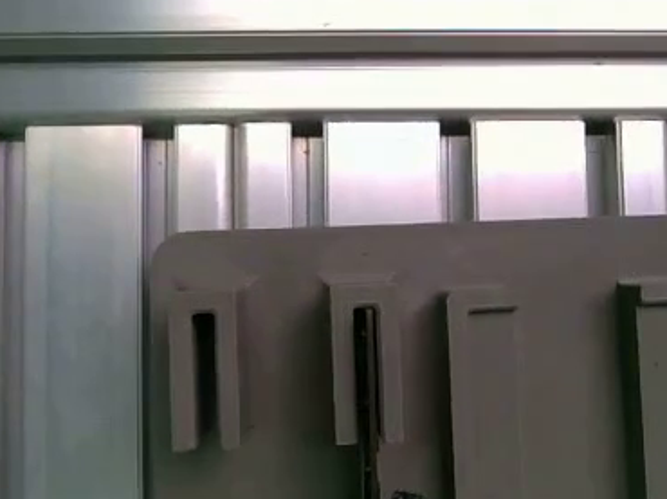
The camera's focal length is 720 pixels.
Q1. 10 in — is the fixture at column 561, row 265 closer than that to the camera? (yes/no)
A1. Yes

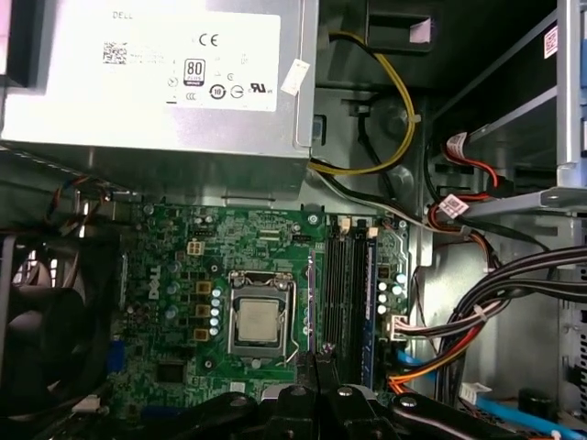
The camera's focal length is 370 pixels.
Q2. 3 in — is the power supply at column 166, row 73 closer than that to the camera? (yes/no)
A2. No

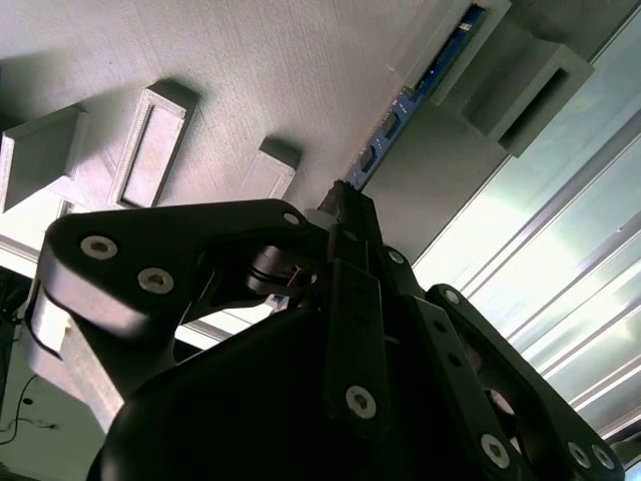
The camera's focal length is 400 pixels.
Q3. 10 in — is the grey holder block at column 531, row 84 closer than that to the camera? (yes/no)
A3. Yes

